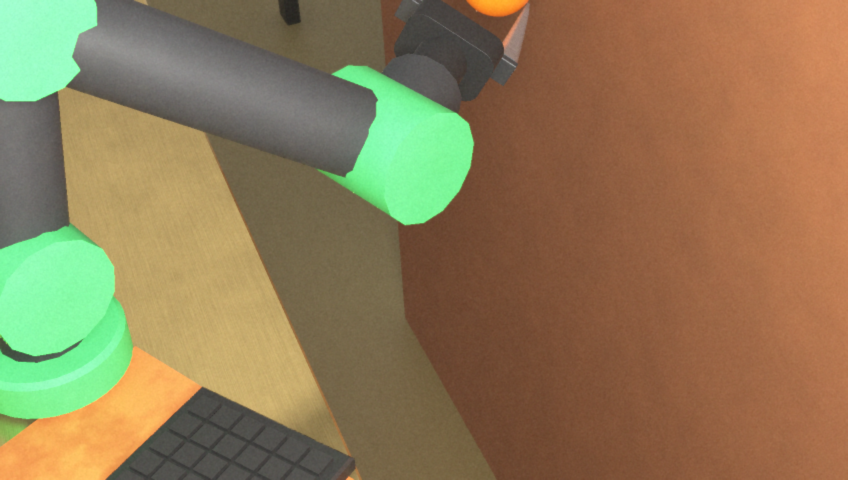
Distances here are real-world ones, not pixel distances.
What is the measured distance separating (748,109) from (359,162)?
28.2 cm

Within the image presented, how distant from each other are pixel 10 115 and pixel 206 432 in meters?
0.240

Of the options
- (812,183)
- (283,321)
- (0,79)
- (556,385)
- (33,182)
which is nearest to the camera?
(0,79)

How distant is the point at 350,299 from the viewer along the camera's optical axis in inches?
83.11

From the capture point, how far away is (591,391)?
1.313 meters

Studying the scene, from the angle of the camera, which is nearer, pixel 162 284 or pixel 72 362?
pixel 72 362

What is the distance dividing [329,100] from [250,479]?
0.835 ft

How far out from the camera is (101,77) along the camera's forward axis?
2.415ft

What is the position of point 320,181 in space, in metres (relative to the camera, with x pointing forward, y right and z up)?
(2.389, -0.206, 0.116)

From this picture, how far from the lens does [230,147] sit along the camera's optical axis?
249.8 centimetres

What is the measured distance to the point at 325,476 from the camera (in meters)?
0.769

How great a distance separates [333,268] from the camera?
2.179 metres

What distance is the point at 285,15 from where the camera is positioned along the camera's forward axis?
2873mm

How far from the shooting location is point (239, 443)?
2.593 feet

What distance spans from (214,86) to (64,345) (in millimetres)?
208

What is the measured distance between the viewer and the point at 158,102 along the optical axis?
0.759 meters

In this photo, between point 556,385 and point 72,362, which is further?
point 556,385

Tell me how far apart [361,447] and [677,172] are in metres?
0.981

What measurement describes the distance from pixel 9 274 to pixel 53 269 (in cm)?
3.0

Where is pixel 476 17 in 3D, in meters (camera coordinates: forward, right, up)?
(1.342, 0.059, 0.248)

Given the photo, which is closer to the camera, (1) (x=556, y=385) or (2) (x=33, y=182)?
(2) (x=33, y=182)

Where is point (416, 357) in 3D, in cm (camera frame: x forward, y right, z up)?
(199.1, -1.2, -19.4)

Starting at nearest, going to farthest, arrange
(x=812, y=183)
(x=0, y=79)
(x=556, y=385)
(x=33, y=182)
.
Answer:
(x=0, y=79), (x=33, y=182), (x=812, y=183), (x=556, y=385)
